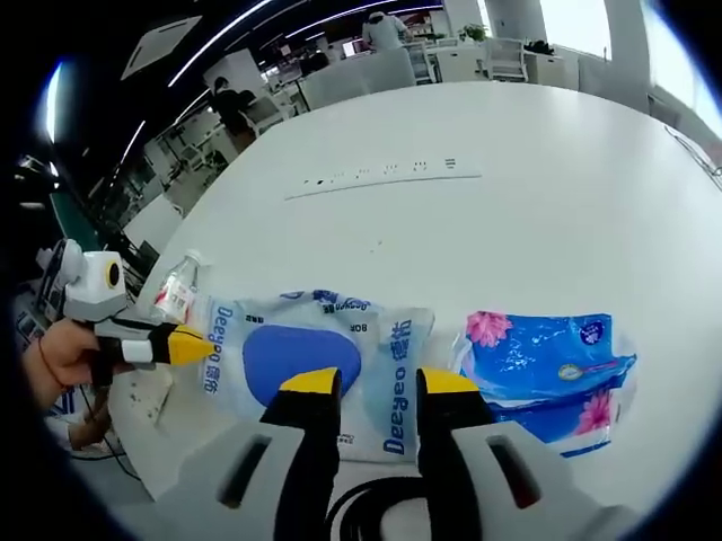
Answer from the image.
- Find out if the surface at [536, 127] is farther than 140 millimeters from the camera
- Yes
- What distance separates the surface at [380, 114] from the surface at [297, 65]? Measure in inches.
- Approx. 124.6 inches
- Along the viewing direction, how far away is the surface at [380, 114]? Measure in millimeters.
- Approx. 499 millimeters
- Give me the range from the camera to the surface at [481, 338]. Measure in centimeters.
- Approx. 14.5 centimeters
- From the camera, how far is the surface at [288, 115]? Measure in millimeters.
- Approx. 2201 millimeters
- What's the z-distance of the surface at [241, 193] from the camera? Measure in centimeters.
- Approx. 45.0 centimeters
